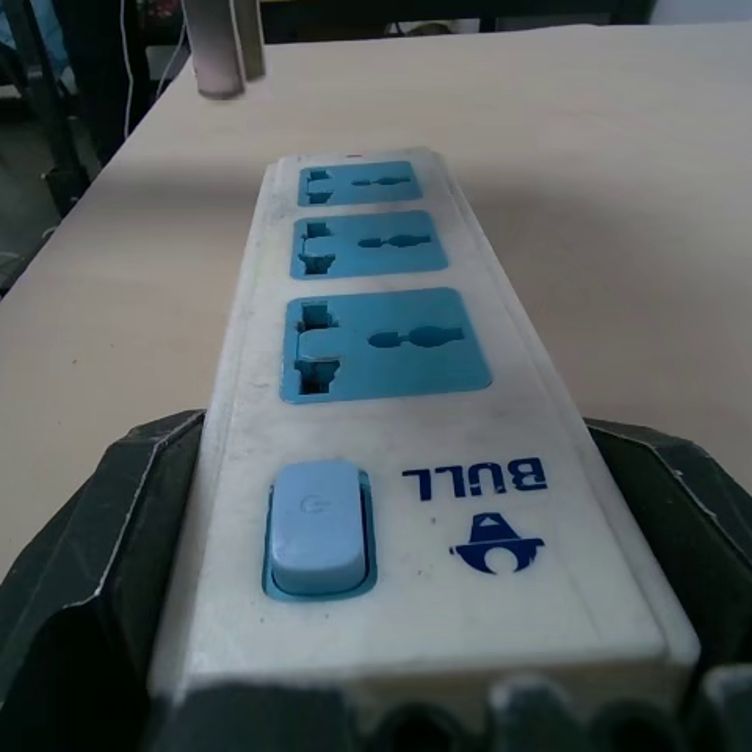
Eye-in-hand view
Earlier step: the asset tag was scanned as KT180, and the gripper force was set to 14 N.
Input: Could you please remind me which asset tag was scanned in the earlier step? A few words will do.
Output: Asset tag KT180
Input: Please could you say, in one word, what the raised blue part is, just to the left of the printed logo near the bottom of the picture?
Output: Switch
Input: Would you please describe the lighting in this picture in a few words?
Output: Dim and fairly soft
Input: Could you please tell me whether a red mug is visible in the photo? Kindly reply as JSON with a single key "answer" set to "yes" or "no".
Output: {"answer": "no"}
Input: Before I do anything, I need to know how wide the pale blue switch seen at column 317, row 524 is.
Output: The real width of the pale blue switch seen at column 317, row 524 is roughly 11 millimetres.
